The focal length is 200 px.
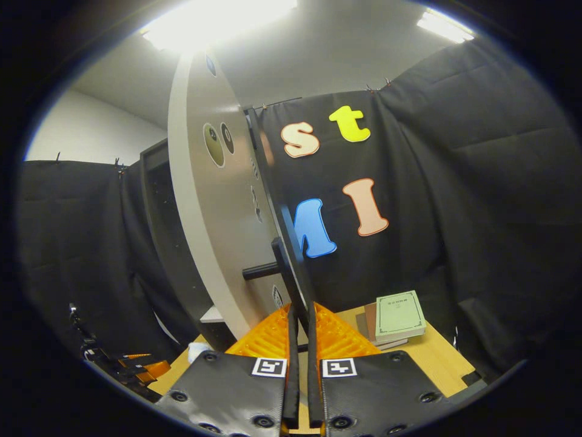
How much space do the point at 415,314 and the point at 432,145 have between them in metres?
0.84

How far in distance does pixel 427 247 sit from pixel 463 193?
0.36m

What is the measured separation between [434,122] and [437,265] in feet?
2.65

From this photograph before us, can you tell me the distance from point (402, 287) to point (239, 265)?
1033 millimetres

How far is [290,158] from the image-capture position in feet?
3.04

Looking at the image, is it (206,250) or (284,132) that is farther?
(284,132)

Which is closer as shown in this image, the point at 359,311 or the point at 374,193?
the point at 359,311

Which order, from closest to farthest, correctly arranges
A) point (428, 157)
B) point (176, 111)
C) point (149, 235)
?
point (176, 111), point (428, 157), point (149, 235)

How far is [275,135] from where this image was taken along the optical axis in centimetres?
92.9

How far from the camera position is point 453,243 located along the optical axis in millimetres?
671

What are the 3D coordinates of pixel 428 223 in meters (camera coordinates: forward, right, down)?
(0.787, 0.682, 0.025)

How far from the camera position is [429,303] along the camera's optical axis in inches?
30.22

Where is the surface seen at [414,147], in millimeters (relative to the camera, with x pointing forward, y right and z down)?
(794, 629, -423)

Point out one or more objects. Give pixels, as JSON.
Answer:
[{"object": "handle", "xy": [267, 267]}]

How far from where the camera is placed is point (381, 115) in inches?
35.42

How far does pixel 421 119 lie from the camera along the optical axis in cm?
67.8

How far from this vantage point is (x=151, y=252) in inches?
36.08

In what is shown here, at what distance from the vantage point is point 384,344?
489 millimetres
